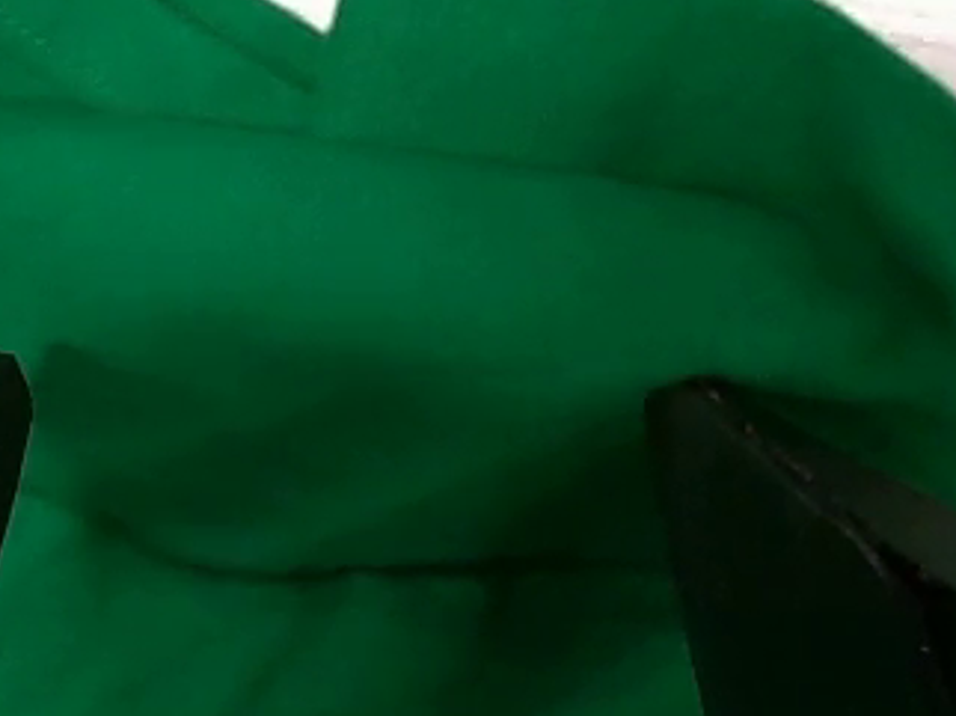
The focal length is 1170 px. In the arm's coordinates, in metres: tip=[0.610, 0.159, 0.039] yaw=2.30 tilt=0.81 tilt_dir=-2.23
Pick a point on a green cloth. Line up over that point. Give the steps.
Green cloth: pixel (345, 292)
Going straight down, the gripper lands at: (334, 379)
Offset right in the picture ~ 0.002 m
Offset up in the picture ~ 0.011 m
Picture right, in the arm's axes = (cos(yaw), sin(yaw)) = (cos(2.30), sin(2.30)) = (-0.666, 0.746)
Picture up, in the arm's axes = (-sin(yaw), cos(yaw)) = (-0.746, -0.666)
Move = offset right * picture right + offset up * picture up = 0.002 * (-0.666, 0.746) + 0.011 * (-0.746, -0.666) = (-0.010, -0.006) m
New position = tip + move = (0.610, 0.159) + (-0.010, -0.006) = (0.600, 0.153) m
Length of the move = sqrt((-0.010)**2 + (-0.006)**2) = 0.012 m
Lined up already (within 0.02 m)? 0.012 < 0.02, so yes
